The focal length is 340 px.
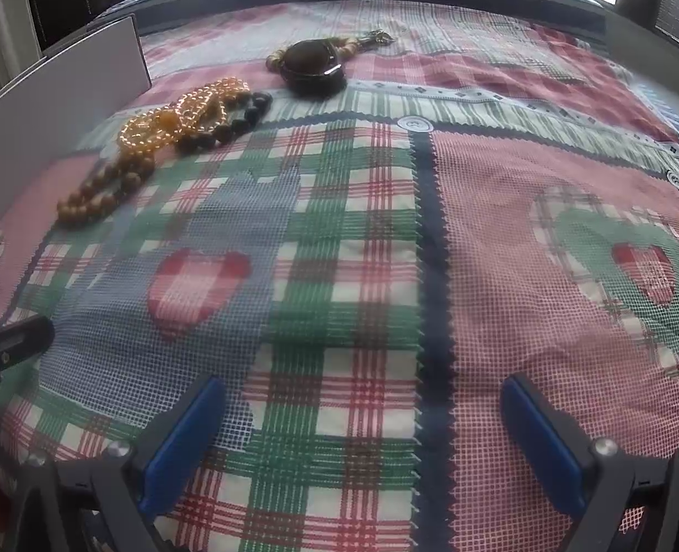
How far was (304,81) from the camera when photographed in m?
0.231

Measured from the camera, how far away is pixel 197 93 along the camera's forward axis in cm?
23.4

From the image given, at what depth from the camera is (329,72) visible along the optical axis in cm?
21.9

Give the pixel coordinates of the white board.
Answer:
(36, 110)

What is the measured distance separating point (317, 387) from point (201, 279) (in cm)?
6.9

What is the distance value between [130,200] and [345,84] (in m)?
0.178

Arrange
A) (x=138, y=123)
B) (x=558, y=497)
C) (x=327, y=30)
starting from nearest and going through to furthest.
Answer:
(x=558, y=497)
(x=138, y=123)
(x=327, y=30)

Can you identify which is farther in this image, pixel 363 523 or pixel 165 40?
pixel 165 40

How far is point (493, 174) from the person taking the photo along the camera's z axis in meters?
0.168

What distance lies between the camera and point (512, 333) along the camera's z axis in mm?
114

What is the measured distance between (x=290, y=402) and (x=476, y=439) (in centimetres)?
6.3

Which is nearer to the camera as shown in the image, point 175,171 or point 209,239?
point 209,239

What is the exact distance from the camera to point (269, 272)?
138mm

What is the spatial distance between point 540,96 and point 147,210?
0.327 m

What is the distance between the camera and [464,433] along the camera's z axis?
97 mm

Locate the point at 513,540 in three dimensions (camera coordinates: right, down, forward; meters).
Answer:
(0.053, 0.084, 0.071)

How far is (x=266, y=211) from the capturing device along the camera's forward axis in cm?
16.0

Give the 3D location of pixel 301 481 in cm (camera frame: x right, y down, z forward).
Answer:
(-1.3, 6.3, 9.1)
